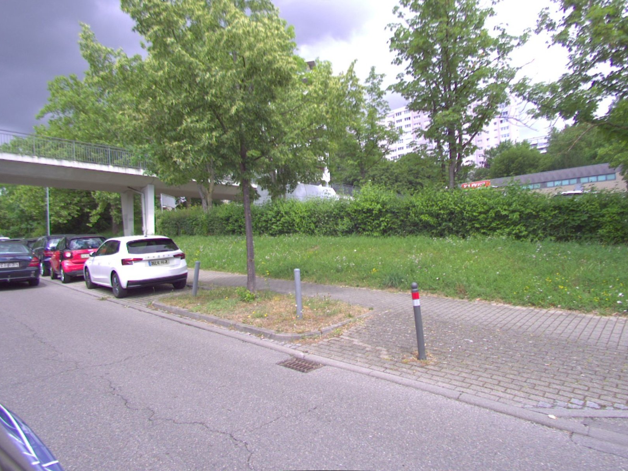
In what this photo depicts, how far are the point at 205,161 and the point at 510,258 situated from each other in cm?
683

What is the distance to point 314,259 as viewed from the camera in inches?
459

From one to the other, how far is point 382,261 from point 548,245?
12.9 feet

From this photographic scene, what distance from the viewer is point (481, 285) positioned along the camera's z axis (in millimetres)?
7567

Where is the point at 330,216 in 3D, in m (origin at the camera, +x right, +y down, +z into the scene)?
(0.62, -0.68, 14.61)

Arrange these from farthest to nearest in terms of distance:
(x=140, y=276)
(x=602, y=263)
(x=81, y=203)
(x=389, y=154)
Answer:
(x=81, y=203), (x=389, y=154), (x=140, y=276), (x=602, y=263)

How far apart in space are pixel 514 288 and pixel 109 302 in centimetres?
879

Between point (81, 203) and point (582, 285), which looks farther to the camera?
point (81, 203)

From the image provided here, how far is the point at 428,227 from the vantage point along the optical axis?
12.1 metres

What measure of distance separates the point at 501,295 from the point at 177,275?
24.7 ft

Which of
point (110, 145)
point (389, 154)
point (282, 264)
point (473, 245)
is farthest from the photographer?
point (110, 145)

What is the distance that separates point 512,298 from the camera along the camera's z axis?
691 cm

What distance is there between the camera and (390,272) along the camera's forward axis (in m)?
9.24

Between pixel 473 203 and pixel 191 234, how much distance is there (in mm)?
14828

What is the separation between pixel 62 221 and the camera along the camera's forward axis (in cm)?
3665

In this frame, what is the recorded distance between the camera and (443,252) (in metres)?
10.2

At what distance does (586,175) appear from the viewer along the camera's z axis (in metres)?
60.5

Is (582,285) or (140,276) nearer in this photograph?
(582,285)

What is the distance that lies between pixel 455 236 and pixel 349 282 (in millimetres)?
3763

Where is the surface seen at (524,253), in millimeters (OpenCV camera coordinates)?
(4676, 387, 8497)

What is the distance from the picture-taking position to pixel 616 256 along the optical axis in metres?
7.60

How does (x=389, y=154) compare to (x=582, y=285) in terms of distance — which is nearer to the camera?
(x=582, y=285)

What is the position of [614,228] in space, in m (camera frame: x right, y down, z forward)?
(7.02, -0.16, 8.88)
